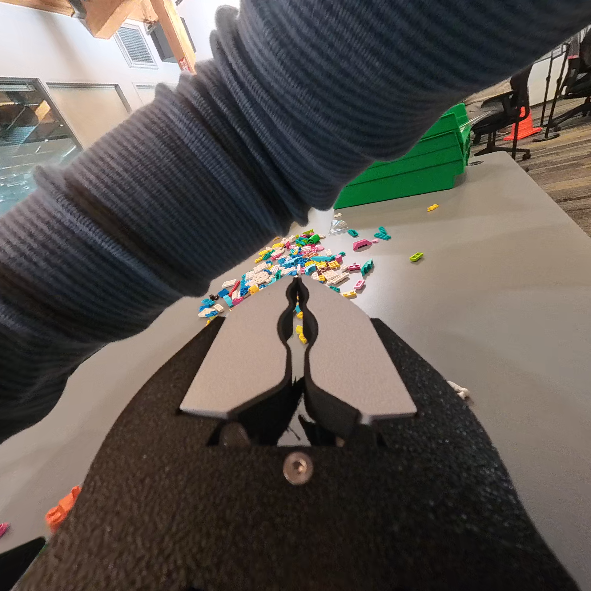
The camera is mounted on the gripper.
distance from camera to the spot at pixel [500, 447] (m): 0.13
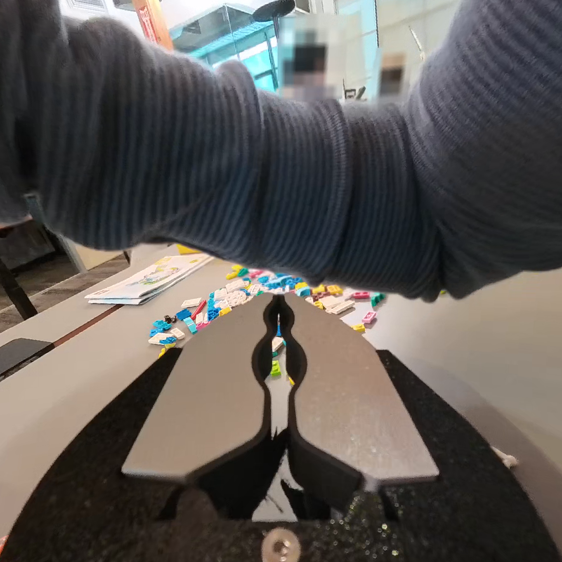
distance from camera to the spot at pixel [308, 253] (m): 0.15
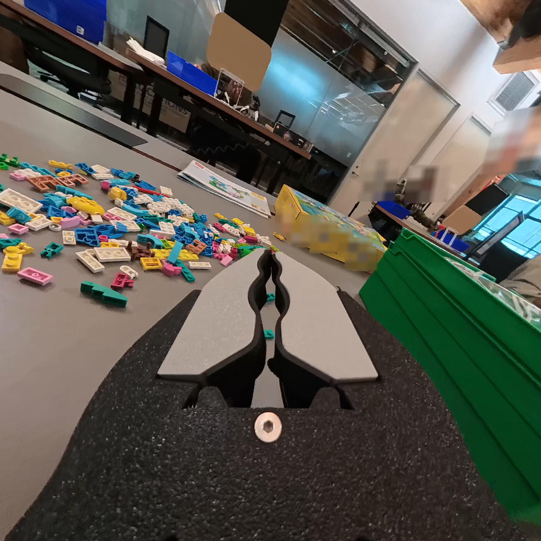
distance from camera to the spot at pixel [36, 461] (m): 0.10
